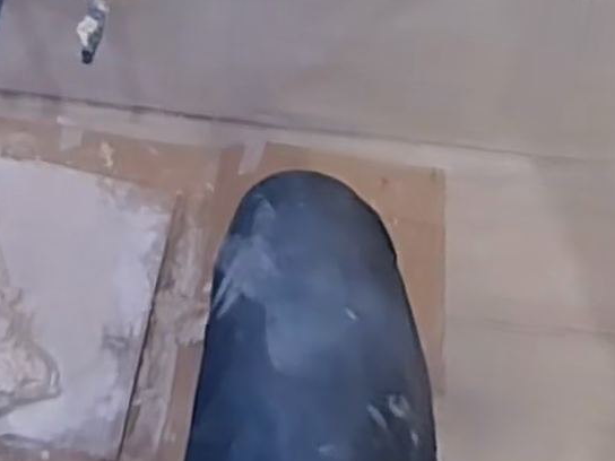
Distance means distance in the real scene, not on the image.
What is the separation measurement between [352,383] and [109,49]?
1.438 ft

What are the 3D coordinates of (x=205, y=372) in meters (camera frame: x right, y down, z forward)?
(-0.087, 0.118, 0.755)

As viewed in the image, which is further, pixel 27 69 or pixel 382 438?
pixel 27 69

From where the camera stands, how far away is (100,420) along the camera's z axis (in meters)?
0.917

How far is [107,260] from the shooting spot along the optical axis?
95.6 centimetres

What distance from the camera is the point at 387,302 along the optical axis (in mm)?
752

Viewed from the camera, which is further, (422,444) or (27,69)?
(27,69)

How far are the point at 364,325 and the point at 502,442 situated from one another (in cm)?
33.6

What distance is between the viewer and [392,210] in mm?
1017

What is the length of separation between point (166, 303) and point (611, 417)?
0.472 m

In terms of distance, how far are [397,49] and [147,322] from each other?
397 mm

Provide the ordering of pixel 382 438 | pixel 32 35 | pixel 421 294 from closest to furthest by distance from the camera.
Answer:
pixel 382 438
pixel 32 35
pixel 421 294

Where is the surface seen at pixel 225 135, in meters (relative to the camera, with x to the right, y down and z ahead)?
(-0.096, -0.112, 1.031)

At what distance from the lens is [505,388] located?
3.240 ft

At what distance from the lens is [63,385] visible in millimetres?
917

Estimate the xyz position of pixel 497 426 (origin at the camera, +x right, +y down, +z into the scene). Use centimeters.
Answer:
(19.1, 19.8, 98.4)

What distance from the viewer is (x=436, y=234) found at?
1.022 metres

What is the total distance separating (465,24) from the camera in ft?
2.454

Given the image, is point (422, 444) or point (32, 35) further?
point (32, 35)

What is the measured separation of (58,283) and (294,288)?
334 millimetres

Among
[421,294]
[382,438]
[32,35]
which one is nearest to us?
[382,438]

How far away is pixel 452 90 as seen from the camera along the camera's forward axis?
814 millimetres

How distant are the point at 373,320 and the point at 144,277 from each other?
32.8cm
